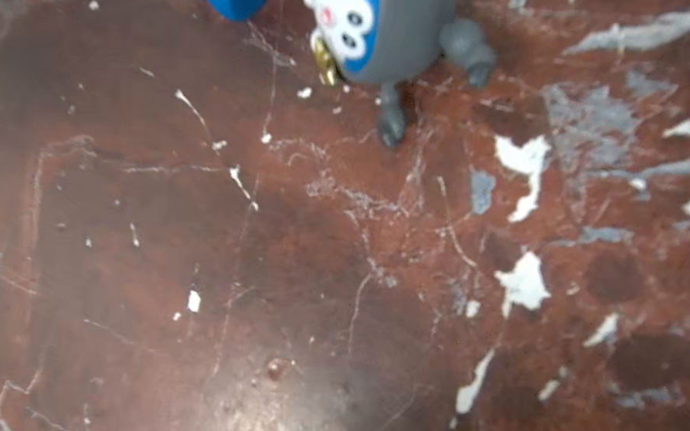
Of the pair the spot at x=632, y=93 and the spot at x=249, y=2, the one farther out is the spot at x=249, y=2.
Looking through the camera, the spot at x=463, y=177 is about 117mm away.
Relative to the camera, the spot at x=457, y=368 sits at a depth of 111mm.
